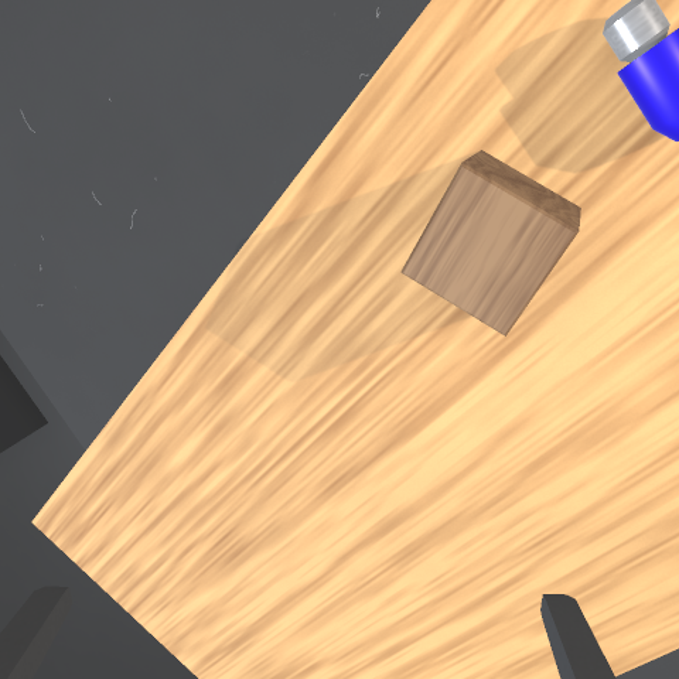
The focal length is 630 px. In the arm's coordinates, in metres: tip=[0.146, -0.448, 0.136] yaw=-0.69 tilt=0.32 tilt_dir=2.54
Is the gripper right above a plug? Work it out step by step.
Plug: at (662, 70)
Where the gripper would land: (454, 331)
Offset right in the picture ~ 0.056 m
Offset up in the picture ~ 0.094 m
Picture right, in the arm's axes = (cos(yaw), sin(yaw)) = (cos(-0.69), sin(-0.69)) = (0.771, -0.637)
Picture up, in the arm's axes = (-sin(yaw), cos(yaw)) = (0.637, 0.771)
Move = offset right * picture right + offset up * picture up = 0.056 * (0.771, -0.637) + 0.094 * (0.637, 0.771) = (0.103, 0.037) m
Target = tip + move = (0.146, -0.448) + (0.103, 0.037) = (0.249, -0.411) m
Length of the move = sqrt(0.103**2 + 0.037**2) = 0.109 m
Lined up (within 0.02 m)? 0.109 >= 0.02, so no
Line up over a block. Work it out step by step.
Block: at (492, 241)
Where the gripper would land: (454, 331)
Offset right in the picture ~ 0.016 m
Offset up in the picture ~ 0.047 m
Picture right, in the arm's axes = (cos(yaw), sin(yaw)) = (cos(-0.69), sin(-0.69)) = (0.771, -0.637)
Picture up, in the arm's axes = (-sin(yaw), cos(yaw)) = (0.637, 0.771)
Move = offset right * picture right + offset up * picture up = 0.016 * (0.771, -0.637) + 0.047 * (0.637, 0.771) = (0.042, 0.026) m
Target = tip + move = (0.146, -0.448) + (0.042, 0.026) = (0.188, -0.422) m
Length of the move = sqrt(0.042**2 + 0.026**2) = 0.049 m
Already lined up (within 0.02 m)? 0.049 >= 0.02, so no
